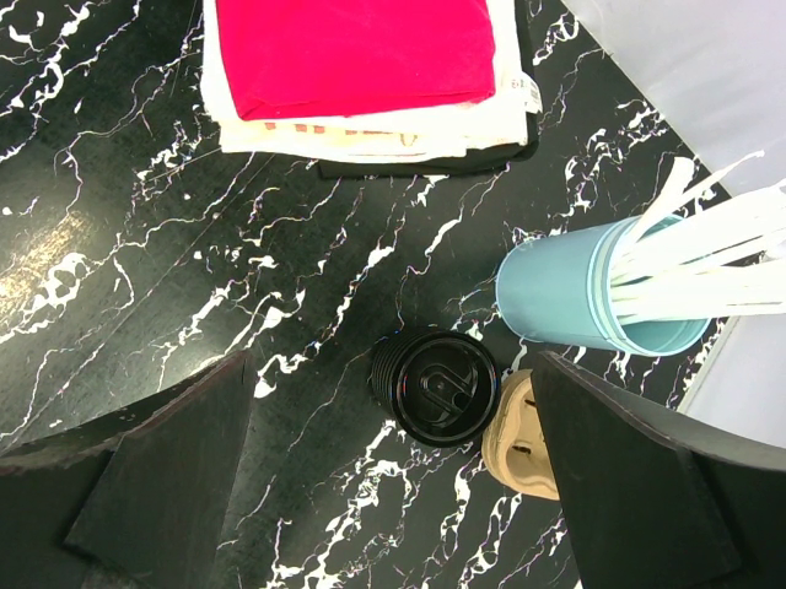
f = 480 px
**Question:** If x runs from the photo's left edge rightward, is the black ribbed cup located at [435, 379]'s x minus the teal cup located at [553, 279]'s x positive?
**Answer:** no

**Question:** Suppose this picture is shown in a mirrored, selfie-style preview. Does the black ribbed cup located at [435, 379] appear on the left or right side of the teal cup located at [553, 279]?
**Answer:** right

